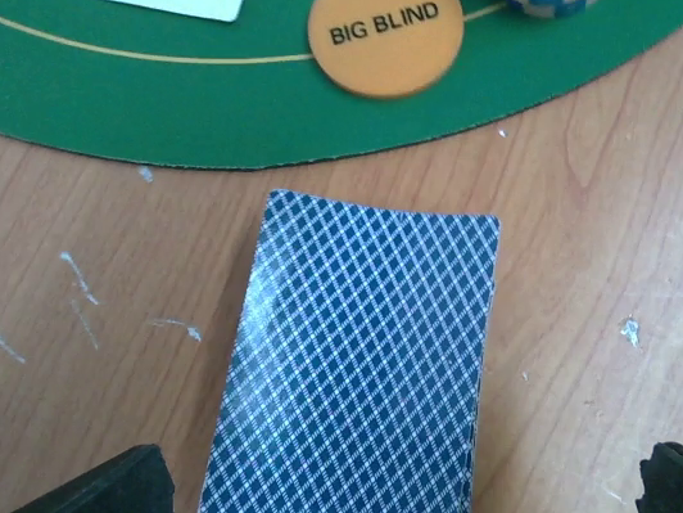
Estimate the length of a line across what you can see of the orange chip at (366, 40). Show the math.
Actual span ≈ 4.7 cm
Opposite edges: (310, 40), (461, 40)
Span in pixels = 461 − 310 = 151 px
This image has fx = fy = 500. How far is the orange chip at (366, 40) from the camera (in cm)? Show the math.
Depth = focal length × actual span / span in pixels = 500 × 4.7 / 151 = 15.6 cm
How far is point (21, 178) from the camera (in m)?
0.159
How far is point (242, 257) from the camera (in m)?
0.152
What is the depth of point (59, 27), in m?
0.164
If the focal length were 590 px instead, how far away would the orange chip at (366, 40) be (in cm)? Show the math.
Depth = focal length × actual span / span in pixels = 590 × 4.7 / 151 = 18.4 cm
